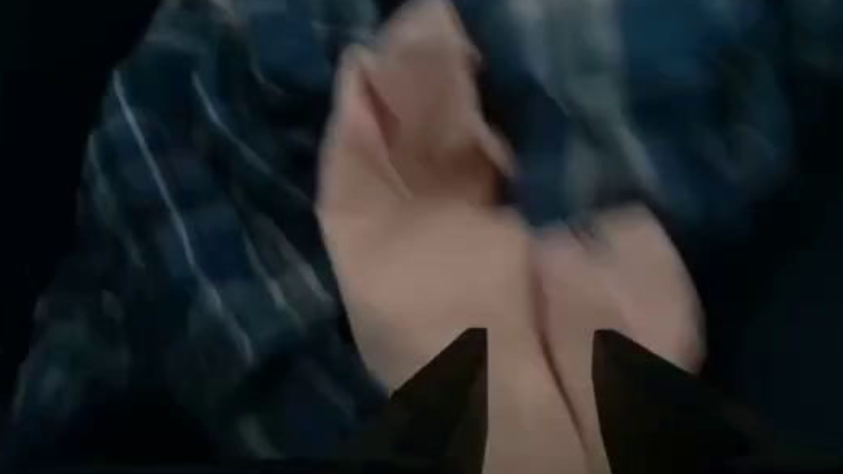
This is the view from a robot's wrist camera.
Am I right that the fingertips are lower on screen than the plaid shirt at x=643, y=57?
yes
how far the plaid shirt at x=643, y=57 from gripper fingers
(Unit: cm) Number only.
8.4
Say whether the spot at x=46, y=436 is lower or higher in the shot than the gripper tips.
lower
